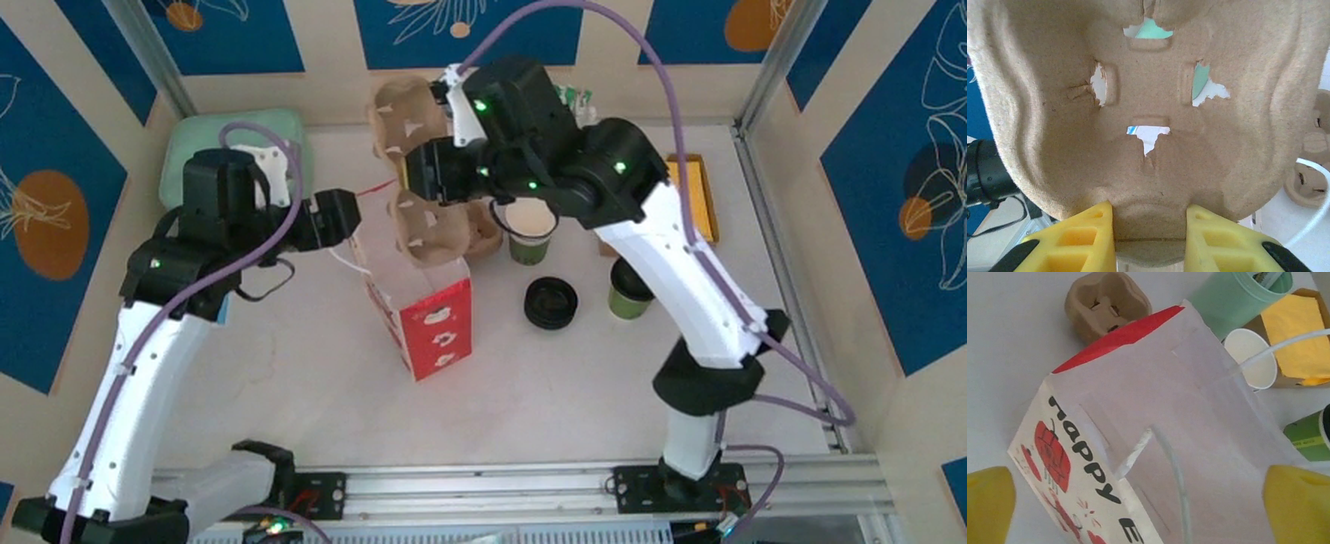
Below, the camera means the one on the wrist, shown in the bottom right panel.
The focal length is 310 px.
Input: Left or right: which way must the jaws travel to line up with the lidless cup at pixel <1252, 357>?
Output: With the gripper as reference, the lidless cup at pixel <1252, 357> sits to the right.
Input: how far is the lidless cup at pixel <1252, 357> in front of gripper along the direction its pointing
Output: The remaining forward travel before the fingers are even with the lidless cup at pixel <1252, 357> is 307mm.
